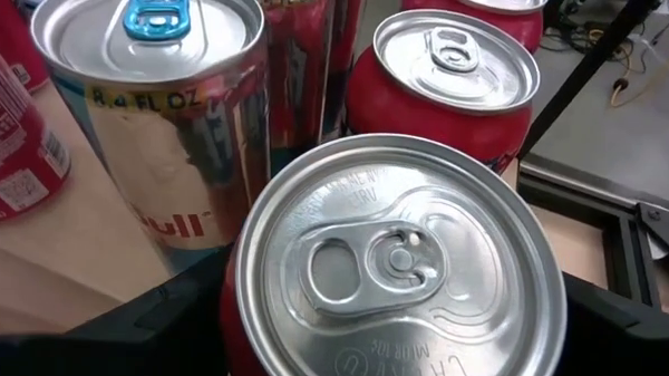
1. Are the gripper fingertips closer than 9.7 cm to the Coca-Cola can at (26, 156)? Write 1 for yes and 0 for no.
0
